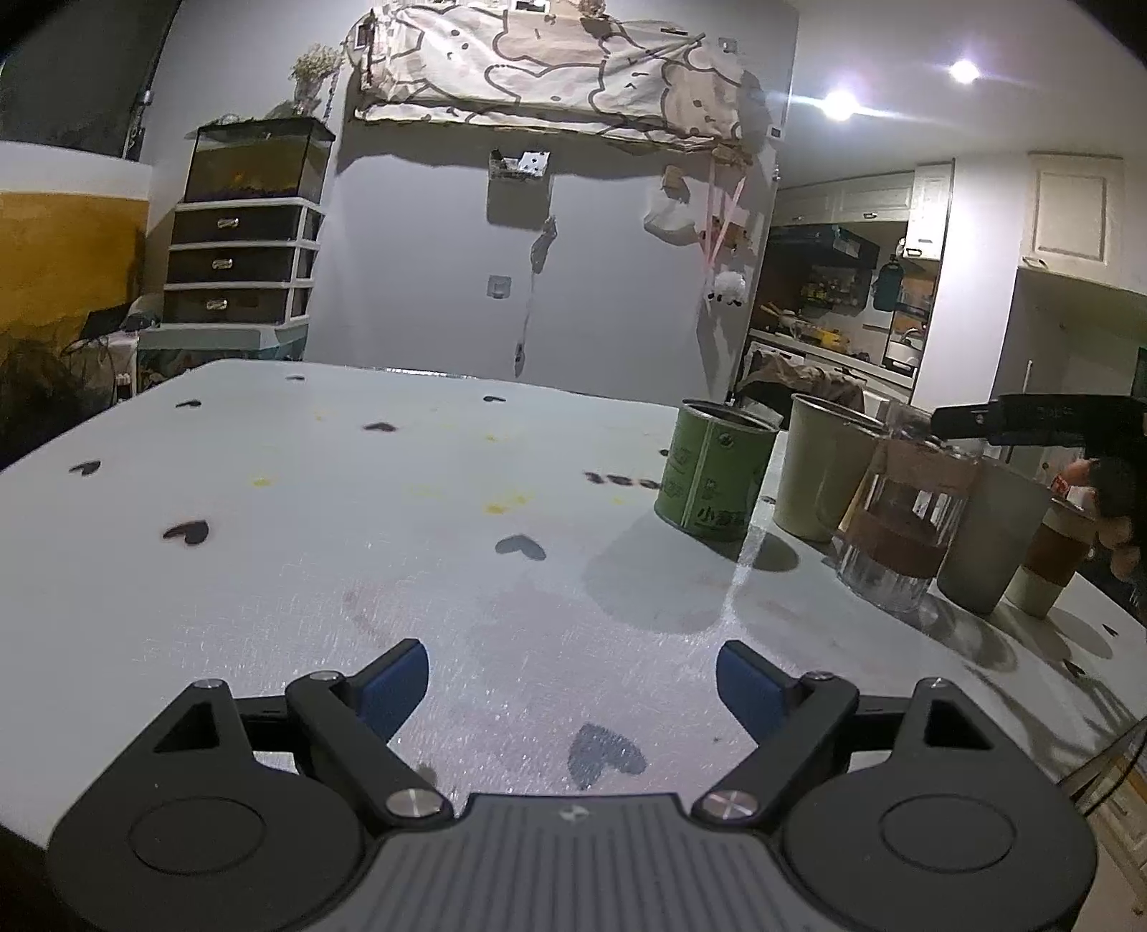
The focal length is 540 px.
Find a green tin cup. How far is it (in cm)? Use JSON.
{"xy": [718, 451], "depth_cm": 33.1}
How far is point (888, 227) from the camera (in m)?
2.043
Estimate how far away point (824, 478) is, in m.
0.364
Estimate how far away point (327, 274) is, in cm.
108.9
